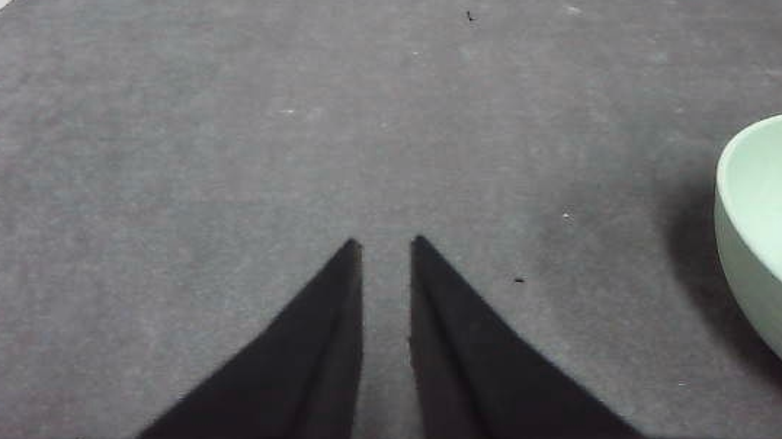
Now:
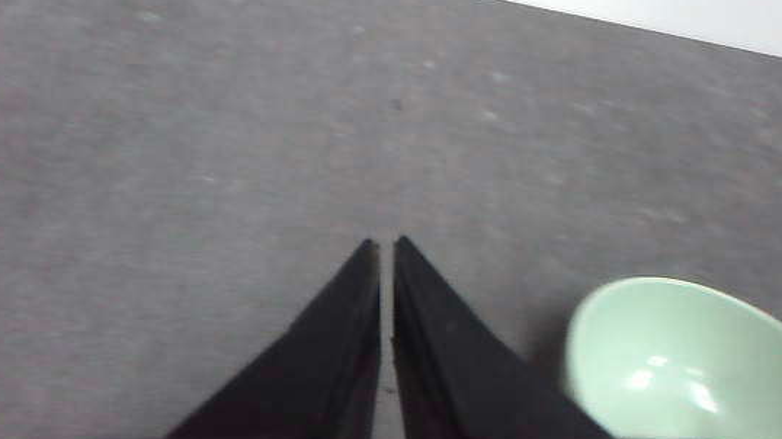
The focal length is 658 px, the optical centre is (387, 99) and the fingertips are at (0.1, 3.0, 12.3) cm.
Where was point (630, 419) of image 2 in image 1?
out of view
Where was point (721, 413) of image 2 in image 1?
out of view
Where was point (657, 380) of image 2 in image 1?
out of view
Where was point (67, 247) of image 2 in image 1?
[158, 192]
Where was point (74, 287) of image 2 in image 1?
[173, 225]
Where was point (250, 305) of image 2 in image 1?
[350, 219]
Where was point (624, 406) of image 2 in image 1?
out of view
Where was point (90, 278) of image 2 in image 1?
[187, 215]
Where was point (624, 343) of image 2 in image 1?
[777, 190]
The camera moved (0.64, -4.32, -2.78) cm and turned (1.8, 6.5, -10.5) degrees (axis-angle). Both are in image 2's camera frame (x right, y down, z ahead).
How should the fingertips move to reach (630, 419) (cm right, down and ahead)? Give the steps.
Match in image 1: out of view, so can't triangulate
Estimated depth ≈ 30.0 cm
Right of the camera = (x - centre x) * depth / focal length = (630 - 387) * 30.0 / 658 = 11.1 cm
Down from the camera = (y - centre y) * depth / focal length = (419 - 99) * 30.0 / 658 = 14.6 cm
From the fingertips = (right, down, depth) - fingertips = (11.1, 14.6, 30.0) - (0.1, 3.0, 12.3) = (11.0, 11.6, 17.7) cm
If I closed now, would that point be between the fingertips? no
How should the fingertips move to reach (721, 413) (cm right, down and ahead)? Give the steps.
Match in image 1: out of view, so can't triangulate
Estimated depth ≈ 31.0 cm
Right of the camera ≈ 15.6 cm
Down from the camera ≈ 14.7 cm
From the fingertips = (right, down, depth) - fingertips = (15.6, 14.7, 31.0) - (0.1, 3.0, 12.3) = (15.5, 11.7, 18.7) cm
If I closed now, would that point be between the fingertips? no
